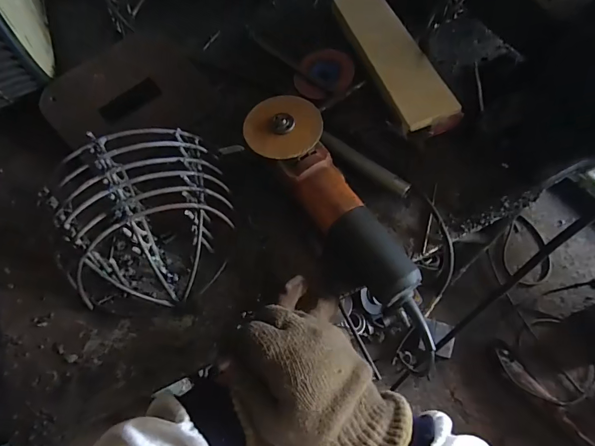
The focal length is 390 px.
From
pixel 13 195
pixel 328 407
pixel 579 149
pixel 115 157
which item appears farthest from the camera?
pixel 13 195

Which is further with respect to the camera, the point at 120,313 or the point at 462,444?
the point at 120,313

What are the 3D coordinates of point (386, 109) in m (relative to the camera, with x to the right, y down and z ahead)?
(0.128, -0.164, 0.555)

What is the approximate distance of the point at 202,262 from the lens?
1.589 feet

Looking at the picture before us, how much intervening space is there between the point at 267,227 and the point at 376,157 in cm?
18.1

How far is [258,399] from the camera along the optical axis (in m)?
0.269

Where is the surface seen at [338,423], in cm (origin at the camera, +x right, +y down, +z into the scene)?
(2.7, 13.1, 25.1)

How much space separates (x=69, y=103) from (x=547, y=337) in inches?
57.25

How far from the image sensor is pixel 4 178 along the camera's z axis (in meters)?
0.555

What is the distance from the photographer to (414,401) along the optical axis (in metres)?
1.207

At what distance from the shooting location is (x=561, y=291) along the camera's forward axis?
1319 millimetres

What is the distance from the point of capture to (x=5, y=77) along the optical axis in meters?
0.557

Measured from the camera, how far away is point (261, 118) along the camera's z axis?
478 mm

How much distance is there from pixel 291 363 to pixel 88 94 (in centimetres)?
53.3

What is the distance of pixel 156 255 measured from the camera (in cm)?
44.1

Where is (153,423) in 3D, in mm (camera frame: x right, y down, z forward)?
(-101, 140, 269)

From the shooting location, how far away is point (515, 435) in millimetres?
1120

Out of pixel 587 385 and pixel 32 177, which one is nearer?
pixel 32 177

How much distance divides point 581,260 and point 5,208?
64.09 inches

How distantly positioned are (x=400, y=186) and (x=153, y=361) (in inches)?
14.11

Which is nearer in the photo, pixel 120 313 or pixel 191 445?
pixel 191 445

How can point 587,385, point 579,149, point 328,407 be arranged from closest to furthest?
point 328,407 < point 579,149 < point 587,385

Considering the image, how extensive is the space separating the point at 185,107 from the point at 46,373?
386mm
